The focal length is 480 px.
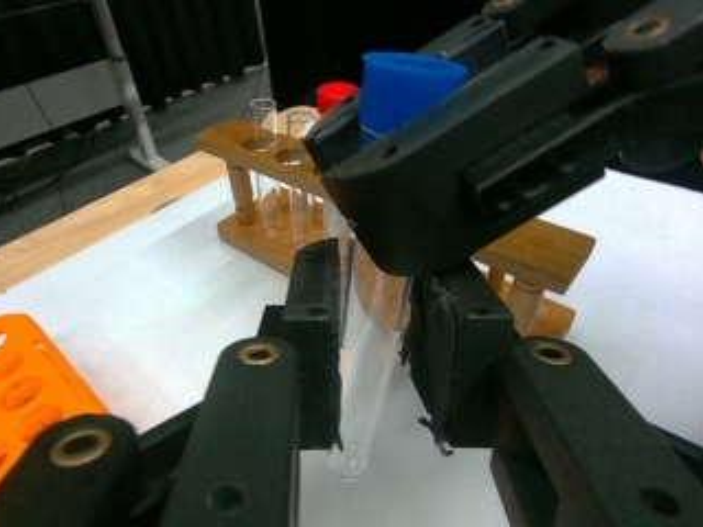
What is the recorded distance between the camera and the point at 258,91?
231.9 centimetres

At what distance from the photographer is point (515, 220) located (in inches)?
3.09

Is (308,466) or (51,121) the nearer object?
(308,466)

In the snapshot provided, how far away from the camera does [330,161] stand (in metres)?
0.091

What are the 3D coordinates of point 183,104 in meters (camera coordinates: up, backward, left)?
(0.754, -2.221, 0.796)

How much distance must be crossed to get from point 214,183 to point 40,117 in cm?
137.5

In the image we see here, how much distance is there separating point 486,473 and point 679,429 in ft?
0.323

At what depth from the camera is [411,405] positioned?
9.73 inches

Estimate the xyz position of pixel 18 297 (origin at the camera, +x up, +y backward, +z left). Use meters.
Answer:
(-0.024, -0.320, 0.232)

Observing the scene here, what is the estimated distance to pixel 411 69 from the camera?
7.5cm

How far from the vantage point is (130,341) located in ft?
0.939

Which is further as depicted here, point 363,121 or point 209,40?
point 209,40

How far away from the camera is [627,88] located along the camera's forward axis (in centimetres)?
6.8

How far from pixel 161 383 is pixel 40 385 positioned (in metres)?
0.065

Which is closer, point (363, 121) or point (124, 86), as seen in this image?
point (363, 121)

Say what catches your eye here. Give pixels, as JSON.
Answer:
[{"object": "clear test tube", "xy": [356, 385]}]

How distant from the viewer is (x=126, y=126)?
2.057 metres

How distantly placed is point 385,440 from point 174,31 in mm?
2314
